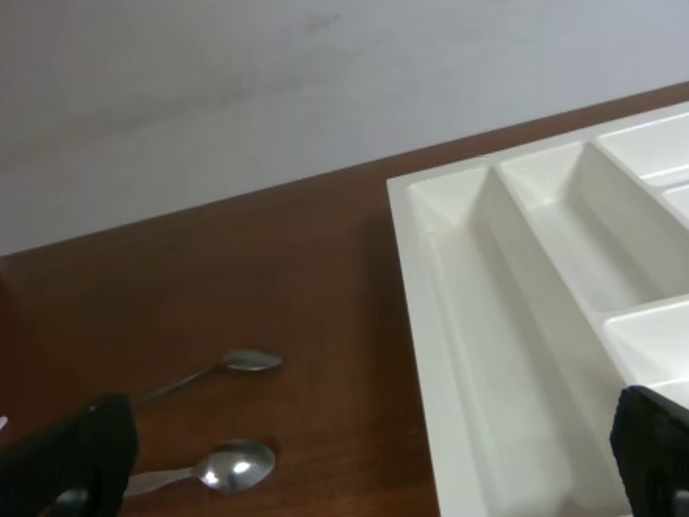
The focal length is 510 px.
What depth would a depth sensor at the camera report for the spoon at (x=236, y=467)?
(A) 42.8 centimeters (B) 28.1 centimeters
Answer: (B)
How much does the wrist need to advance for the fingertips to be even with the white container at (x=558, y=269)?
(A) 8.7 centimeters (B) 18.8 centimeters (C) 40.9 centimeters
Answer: (B)
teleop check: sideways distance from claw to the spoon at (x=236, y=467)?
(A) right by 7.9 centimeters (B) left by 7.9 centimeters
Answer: (B)
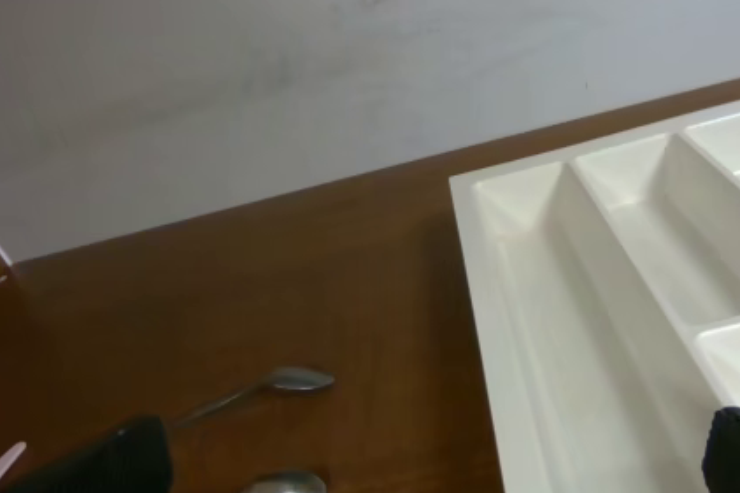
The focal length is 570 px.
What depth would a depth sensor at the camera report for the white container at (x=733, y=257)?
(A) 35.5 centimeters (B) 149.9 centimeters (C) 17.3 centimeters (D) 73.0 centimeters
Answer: (A)
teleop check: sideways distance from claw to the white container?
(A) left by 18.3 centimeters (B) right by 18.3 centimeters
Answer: (B)
